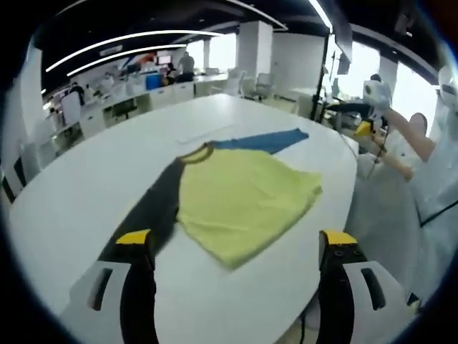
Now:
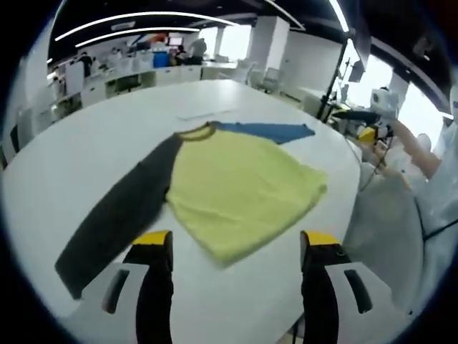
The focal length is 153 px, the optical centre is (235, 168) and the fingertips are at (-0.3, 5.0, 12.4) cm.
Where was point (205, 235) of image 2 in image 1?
[213, 245]
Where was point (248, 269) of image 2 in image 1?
[252, 271]
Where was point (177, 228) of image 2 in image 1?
[188, 243]
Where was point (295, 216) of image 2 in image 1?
[291, 220]
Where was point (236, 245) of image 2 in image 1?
[240, 251]
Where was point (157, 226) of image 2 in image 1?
[170, 244]
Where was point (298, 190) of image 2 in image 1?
[292, 196]
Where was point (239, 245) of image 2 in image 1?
[242, 251]
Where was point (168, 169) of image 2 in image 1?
[175, 192]
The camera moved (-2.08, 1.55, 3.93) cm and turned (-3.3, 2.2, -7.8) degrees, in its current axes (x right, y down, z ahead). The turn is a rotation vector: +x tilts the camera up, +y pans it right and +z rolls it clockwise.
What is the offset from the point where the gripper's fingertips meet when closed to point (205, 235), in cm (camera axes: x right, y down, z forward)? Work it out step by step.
Same point in image 1: (213, 245)
Lens distortion: small
With the camera's turn undone = (213, 245) rotated by (3.3, -2.2, 7.8) degrees = (198, 231)
Shift in x = 198 - 205 = -7 px, too small to triangulate
Estimated depth ≈ 21.1 cm
Right of the camera ≈ -4.6 cm
Down from the camera ≈ 10.0 cm
From the fingertips = (right, down, depth) - fingertips = (-4.6, 10.0, 21.1) - (-0.3, 5.0, 12.4) = (-4.3, 5.0, 8.7) cm
Between the fingers? no
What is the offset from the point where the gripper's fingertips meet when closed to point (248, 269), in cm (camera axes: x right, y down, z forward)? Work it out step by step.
Same point in image 1: (252, 271)
Lens distortion: too large to triangulate
Estimated depth ≈ 18.8 cm
Right of the camera ≈ 2.0 cm
Down from the camera ≈ 14.9 cm
From the fingertips = (right, down, depth) - fingertips = (2.0, 14.9, 18.8) - (-0.3, 5.0, 12.4) = (2.3, 9.9, 6.4) cm
Between the fingers? no
